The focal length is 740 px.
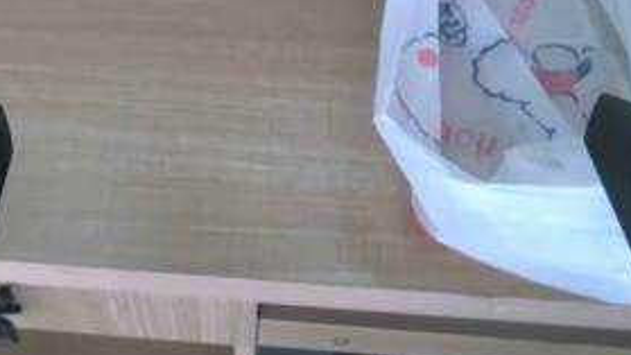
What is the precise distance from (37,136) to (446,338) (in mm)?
276

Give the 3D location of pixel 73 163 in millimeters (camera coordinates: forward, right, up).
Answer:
(391, -131, 7)

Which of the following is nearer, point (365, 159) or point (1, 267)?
point (1, 267)

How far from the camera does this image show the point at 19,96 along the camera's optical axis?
0.41 m

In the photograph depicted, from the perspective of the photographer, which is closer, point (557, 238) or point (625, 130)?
point (625, 130)

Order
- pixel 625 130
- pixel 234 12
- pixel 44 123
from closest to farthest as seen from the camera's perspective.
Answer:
pixel 625 130 < pixel 44 123 < pixel 234 12

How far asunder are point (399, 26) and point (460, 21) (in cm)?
9.3

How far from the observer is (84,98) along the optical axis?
1.361ft

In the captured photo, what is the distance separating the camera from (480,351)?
49.4 cm

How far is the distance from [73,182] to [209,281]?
0.09 metres

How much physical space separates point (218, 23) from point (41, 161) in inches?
5.50

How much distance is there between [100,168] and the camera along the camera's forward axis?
391mm

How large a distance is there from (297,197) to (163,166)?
7.4 centimetres

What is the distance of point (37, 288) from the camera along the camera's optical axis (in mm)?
405

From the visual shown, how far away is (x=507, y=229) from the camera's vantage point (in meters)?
0.33

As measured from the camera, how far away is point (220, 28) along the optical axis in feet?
1.49

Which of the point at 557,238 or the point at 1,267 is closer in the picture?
the point at 557,238

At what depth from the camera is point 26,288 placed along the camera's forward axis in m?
0.40

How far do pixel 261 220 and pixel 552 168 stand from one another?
0.15m

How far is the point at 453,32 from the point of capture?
45.8cm

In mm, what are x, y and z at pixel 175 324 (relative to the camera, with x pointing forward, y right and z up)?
(467, -89, -94)

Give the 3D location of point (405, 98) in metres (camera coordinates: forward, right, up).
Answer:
(0.369, 0.043, 0.038)

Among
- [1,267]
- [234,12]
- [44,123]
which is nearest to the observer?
[1,267]
